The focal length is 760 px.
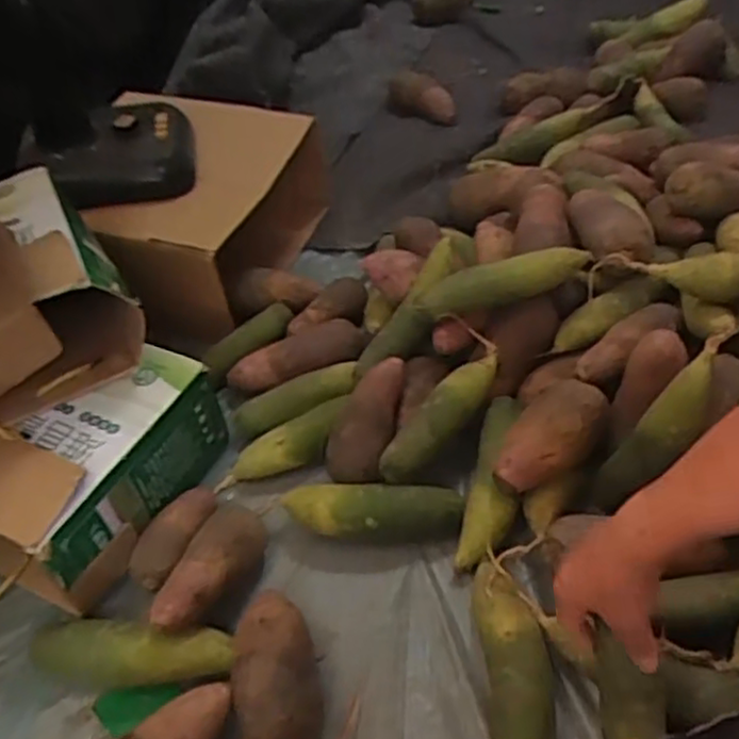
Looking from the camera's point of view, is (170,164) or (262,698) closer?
(262,698)

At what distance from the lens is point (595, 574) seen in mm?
525

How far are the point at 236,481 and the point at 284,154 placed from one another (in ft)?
1.744

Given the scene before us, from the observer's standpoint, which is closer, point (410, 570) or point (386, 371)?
point (410, 570)

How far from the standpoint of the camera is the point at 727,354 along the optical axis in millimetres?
751

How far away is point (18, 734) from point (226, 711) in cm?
21.0

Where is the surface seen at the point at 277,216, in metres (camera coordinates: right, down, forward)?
(-0.154, -0.256, 1.266)

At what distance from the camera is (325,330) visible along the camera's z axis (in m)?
1.008

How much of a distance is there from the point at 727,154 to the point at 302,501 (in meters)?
0.794

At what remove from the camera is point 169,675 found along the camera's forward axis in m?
0.716

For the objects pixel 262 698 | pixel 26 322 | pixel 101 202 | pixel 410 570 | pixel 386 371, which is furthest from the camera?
pixel 101 202

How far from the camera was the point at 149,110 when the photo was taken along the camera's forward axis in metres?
1.093

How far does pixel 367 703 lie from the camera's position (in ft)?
2.333

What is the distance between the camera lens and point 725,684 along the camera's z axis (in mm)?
645

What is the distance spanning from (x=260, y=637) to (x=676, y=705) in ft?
1.186

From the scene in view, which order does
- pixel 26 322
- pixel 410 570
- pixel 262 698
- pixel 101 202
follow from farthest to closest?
pixel 101 202
pixel 410 570
pixel 26 322
pixel 262 698

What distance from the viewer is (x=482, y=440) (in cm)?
86.8

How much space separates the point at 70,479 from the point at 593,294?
0.649m

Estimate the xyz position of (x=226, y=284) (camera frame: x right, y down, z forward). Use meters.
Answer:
(-0.204, -0.120, 1.076)

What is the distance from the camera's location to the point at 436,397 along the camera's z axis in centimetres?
84.9

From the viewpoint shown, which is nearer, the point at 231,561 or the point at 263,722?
the point at 263,722

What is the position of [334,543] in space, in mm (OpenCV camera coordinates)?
(-38, 191, 831)

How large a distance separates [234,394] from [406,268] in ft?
0.928
